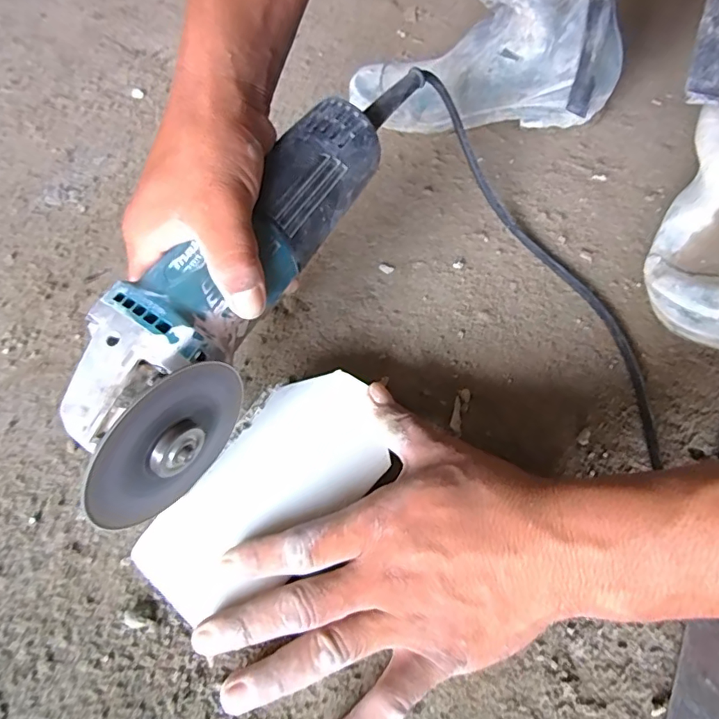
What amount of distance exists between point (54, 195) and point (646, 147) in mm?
587

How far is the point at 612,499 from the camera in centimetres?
20.1

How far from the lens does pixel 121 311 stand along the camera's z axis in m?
0.25

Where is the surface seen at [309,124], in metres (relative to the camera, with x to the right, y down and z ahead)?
(-0.030, -0.140, 0.292)

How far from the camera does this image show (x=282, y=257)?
0.28 metres

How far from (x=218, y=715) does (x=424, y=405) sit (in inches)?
7.80

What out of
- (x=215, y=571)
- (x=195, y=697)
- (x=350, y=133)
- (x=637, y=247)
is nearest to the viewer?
(x=195, y=697)

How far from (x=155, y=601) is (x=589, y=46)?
1.710ft

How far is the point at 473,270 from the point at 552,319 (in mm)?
73

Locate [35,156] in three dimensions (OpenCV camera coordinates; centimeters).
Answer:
(-34.6, -21.7, 52.5)

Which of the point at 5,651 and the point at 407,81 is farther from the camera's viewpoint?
the point at 407,81

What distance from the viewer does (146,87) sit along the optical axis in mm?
600

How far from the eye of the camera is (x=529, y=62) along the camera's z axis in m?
0.44

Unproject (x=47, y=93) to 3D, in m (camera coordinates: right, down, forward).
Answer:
(-0.382, -0.326, 0.602)

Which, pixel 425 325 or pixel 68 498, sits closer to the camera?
pixel 68 498

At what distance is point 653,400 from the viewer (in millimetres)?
321

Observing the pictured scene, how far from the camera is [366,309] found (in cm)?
37.7

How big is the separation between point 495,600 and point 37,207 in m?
0.51

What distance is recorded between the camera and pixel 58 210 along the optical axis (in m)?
0.47

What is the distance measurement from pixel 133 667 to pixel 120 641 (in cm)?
1.5

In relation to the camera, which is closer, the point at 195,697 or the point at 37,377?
the point at 195,697

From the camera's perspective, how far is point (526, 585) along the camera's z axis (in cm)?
21.1

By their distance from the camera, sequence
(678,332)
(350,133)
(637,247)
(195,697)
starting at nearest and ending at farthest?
(195,697) → (350,133) → (678,332) → (637,247)
